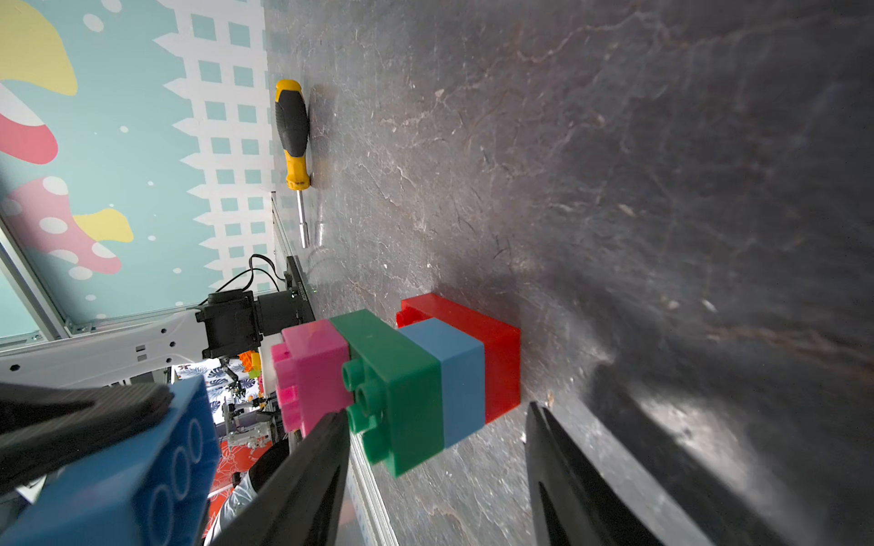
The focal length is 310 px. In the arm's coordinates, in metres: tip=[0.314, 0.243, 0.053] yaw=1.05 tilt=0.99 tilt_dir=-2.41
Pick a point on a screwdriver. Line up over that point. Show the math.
Screwdriver: at (292, 122)
Going straight down, the gripper lands at: (441, 433)
Gap right in the image ≈ -0.300 m
Gap up in the image ≈ 0.143 m
Image right, in the arm's axes = (cos(yaw), sin(yaw)) = (cos(1.05), sin(1.05)) = (0.498, 0.867)
Image up, in the arm's axes = (-sin(yaw), cos(yaw)) = (-0.867, 0.498)
Move = gap right · image right + gap up · image up = -0.300 · (0.498, 0.867) + 0.143 · (-0.867, 0.498) = (-0.273, -0.189) m
New position = tip + move = (0.314, 0.243) + (-0.273, -0.189) = (0.041, 0.054) m
Length of the move = √((-0.273)² + (-0.189)²) = 0.332 m
Lined up already (within 0.02 m)? 0.332 ≥ 0.02, so no
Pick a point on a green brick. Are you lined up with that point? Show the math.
Green brick: at (389, 372)
Going straight down, the gripper lands at: (441, 433)
Gap right in the image ≈ -0.010 m
Gap up in the image ≈ 0.020 m
Image right, in the arm's axes = (cos(yaw), sin(yaw)) = (cos(1.05), sin(1.05)) = (0.498, 0.867)
Image up, in the arm's axes = (-sin(yaw), cos(yaw)) = (-0.867, 0.498)
Move = gap right · image right + gap up · image up = -0.010 · (0.498, 0.867) + 0.020 · (-0.867, 0.498) = (-0.022, 0.001) m
New position = tip + move = (0.314, 0.243) + (-0.022, 0.001) = (0.292, 0.244) m
Length of the move = √((-0.022)² + 0.001²) = 0.022 m
Lined up (within 0.02 m)? 0.022 ≥ 0.02, so no
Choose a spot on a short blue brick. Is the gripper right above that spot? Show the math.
Short blue brick: at (129, 497)
Going straight down, the gripper lands at: (441, 433)
Gap right in the image ≈ -0.008 m
Gap up in the image ≈ 0.013 m, ignoring height (the point only appears below the landing spot because of the viewpoint)
Image right, in the arm's axes = (cos(yaw), sin(yaw)) = (cos(1.05), sin(1.05)) = (0.498, 0.867)
Image up, in the arm's axes = (-sin(yaw), cos(yaw)) = (-0.867, 0.498)
Move = gap right · image right + gap up · image up = -0.008 · (0.498, 0.867) + 0.013 · (-0.867, 0.498) = (-0.015, 0.000) m
New position = tip + move = (0.314, 0.243) + (-0.015, 0.000) = (0.299, 0.243) m
Length of the move = √((-0.015)² + 0.000²) = 0.015 m
Lined up (within 0.02 m)? 0.015 < 0.02, so yes
